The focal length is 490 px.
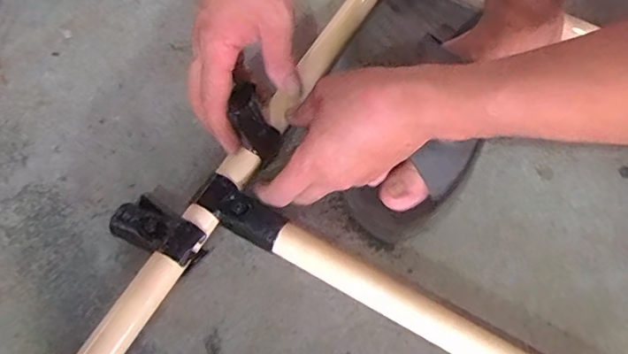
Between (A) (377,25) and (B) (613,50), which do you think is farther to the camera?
(A) (377,25)

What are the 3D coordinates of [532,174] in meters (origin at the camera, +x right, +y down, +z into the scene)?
(0.205, -0.002, 0.463)

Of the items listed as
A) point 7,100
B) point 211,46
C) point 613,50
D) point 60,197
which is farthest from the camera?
point 7,100

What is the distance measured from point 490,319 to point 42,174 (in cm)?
41.3

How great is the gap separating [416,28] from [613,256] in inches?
11.70

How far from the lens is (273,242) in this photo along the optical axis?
0.39 metres

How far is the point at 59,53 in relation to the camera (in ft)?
1.70

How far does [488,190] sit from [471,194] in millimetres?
17

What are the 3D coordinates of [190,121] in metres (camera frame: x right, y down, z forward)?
(-0.119, -0.054, 0.478)

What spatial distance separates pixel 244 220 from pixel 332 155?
0.09 m

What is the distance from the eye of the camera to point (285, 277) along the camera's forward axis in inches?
16.23

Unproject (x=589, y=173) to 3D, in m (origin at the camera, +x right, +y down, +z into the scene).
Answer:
(0.260, -0.004, 0.465)

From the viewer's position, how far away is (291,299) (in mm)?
405

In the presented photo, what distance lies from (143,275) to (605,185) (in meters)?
0.42

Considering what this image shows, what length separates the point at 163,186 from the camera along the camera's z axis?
17.65 inches

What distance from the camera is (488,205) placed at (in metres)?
0.45

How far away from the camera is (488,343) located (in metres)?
0.37

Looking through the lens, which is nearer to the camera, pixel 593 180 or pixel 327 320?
pixel 327 320

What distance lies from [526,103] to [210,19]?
22.4 cm

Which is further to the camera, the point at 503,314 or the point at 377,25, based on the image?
the point at 377,25

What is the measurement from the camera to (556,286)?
0.42 meters

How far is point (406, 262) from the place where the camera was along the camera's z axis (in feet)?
1.39

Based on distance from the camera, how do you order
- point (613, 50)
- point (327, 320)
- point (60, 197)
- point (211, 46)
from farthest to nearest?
point (60, 197) → point (327, 320) → point (211, 46) → point (613, 50)
